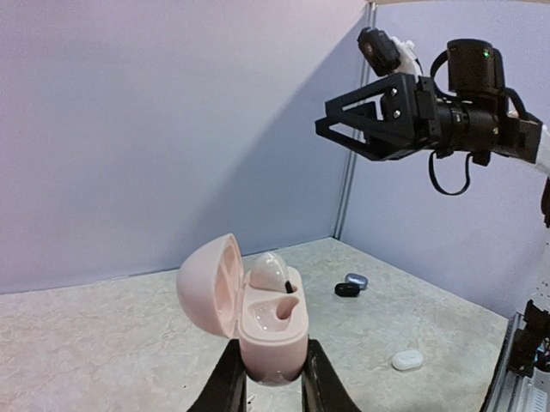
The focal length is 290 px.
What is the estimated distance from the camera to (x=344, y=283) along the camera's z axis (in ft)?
2.327

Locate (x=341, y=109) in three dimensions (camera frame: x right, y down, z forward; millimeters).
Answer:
(60, -81, 242)

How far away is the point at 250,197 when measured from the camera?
0.823 m

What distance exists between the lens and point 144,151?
0.593 m

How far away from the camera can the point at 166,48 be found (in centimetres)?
54.7

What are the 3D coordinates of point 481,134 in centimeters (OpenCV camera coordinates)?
(22.0, -7.2, 24.9)

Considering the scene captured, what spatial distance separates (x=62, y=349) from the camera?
0.357m

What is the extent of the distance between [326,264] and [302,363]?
0.804m

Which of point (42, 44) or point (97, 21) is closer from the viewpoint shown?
point (42, 44)

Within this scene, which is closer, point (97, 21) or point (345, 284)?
point (97, 21)

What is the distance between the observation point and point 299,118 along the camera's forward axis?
855 mm

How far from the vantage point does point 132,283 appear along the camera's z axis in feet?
1.963

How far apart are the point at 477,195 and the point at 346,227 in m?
0.522

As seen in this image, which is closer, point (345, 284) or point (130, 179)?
point (130, 179)

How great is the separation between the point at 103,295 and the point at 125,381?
24.3cm

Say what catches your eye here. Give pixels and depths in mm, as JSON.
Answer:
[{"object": "open pink charging case", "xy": [273, 330], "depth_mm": 75}]

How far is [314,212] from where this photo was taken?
102.9 cm

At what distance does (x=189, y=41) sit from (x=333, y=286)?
692 mm
